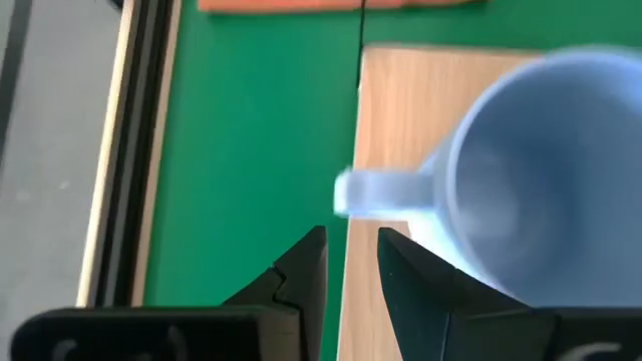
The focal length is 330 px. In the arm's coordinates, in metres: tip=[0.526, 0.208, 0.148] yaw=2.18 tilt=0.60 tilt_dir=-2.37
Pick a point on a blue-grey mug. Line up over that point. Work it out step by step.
Blue-grey mug: at (518, 204)
Spot straight below the gripper: (357, 250)
Offset right in the picture ≈ 0.082 m
Offset up in the picture ≈ 0.021 m
Picture right, in the arm's axes = (cos(yaw), sin(yaw)) = (cos(2.18), sin(2.18)) = (-0.572, 0.820)
Picture up, in the arm's axes = (-sin(yaw), cos(yaw)) = (-0.820, -0.572)
Move = offset right × picture right + offset up × picture up = 0.082 × (-0.572, 0.820) + 0.021 × (-0.820, -0.572) = (-0.064, 0.055) m
Goal = tip + move = (0.526, 0.208) + (-0.064, 0.055) = (0.462, 0.263) m
Length of the move = √((-0.064)² + 0.055²) = 0.084 m
Already lined up (within 0.02 m)? 0.084 ≥ 0.02, so no
